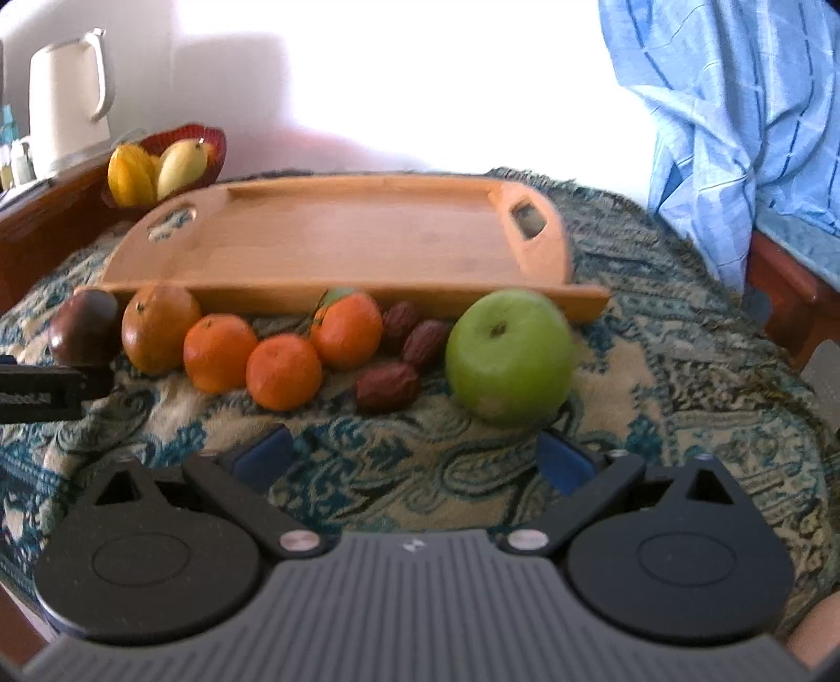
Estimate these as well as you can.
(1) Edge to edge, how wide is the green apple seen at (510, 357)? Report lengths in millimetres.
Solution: Just about 58 millimetres.
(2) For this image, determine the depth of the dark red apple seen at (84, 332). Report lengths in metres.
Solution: Estimated at 0.177 metres.
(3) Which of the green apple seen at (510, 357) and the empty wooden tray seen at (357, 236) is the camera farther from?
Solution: The more distant is the empty wooden tray.
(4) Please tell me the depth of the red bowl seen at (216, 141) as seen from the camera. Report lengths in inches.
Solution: Approximately 20.2 inches.
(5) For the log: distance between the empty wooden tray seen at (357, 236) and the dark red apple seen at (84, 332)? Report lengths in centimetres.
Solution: My estimate is 22.3 centimetres.
